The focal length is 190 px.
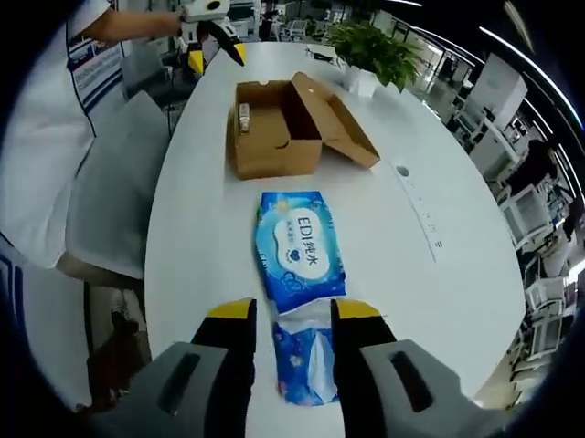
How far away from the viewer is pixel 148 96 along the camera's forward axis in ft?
1.092

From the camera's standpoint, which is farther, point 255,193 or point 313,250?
point 255,193

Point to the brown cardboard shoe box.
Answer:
(274,137)

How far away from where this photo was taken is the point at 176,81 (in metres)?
1.697

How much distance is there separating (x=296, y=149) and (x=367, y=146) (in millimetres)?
202

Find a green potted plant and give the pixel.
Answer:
(370, 50)

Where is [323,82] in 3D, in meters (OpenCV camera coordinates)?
(0.127, -0.573, 0.680)

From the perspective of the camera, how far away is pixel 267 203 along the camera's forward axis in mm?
304

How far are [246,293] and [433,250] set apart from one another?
1.284 ft

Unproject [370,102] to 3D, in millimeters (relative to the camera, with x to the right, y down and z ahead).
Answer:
(312, -458, 640)

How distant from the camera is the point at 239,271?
288 millimetres

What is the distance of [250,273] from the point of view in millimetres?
288

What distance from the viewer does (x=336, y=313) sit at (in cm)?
9.1

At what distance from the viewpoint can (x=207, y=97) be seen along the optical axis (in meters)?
0.546

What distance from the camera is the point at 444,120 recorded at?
266.4 cm

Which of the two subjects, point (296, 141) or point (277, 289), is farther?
point (296, 141)

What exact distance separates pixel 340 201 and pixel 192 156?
351 millimetres

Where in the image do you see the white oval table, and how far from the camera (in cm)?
(201,237), 30.6 cm

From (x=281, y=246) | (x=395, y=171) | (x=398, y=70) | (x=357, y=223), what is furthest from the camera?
(x=398, y=70)

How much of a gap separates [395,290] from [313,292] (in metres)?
0.167
